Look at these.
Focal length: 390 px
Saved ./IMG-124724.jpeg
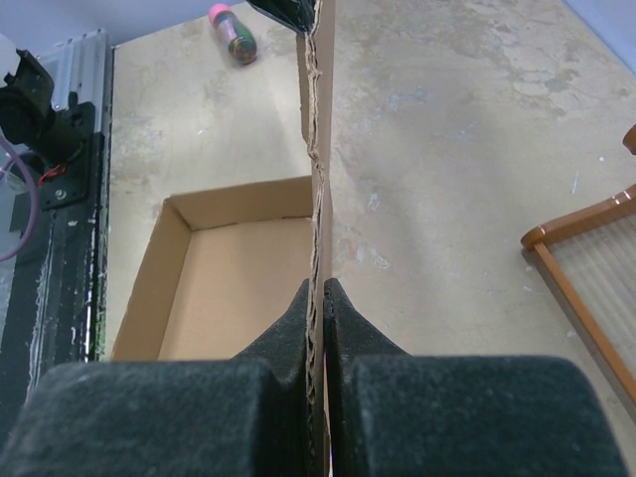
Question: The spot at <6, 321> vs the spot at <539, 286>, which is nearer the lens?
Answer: It's the spot at <539, 286>.

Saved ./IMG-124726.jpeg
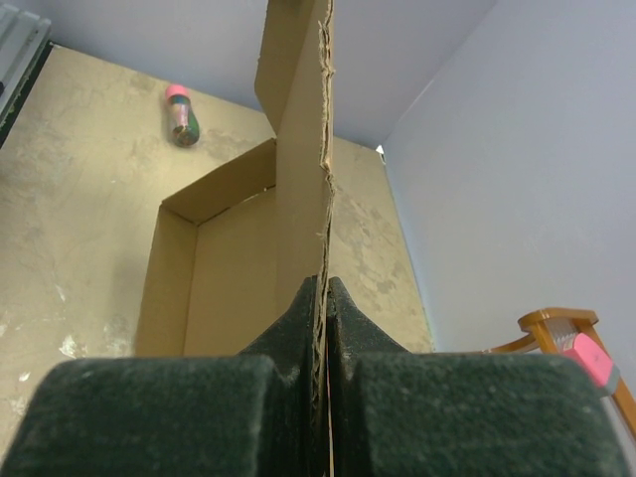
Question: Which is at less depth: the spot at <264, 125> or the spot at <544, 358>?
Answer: The spot at <544, 358> is in front.

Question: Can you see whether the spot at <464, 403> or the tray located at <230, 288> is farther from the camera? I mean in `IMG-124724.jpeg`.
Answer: The tray located at <230, 288> sits farther back.

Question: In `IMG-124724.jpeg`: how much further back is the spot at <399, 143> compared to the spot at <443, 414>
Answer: 464 millimeters farther.

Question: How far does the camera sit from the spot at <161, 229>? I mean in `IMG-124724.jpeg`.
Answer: 427 millimeters.

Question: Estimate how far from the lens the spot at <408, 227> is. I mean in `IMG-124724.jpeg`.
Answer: 441 millimeters from the camera.

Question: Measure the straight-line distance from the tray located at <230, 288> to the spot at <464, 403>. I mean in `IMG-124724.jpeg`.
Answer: roughly 419 millimeters

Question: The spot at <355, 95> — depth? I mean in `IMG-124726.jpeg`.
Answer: The camera is 891 millimeters from the spot at <355, 95>.

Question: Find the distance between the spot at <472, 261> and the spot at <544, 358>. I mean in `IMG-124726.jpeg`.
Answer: Looks like 697 millimeters.

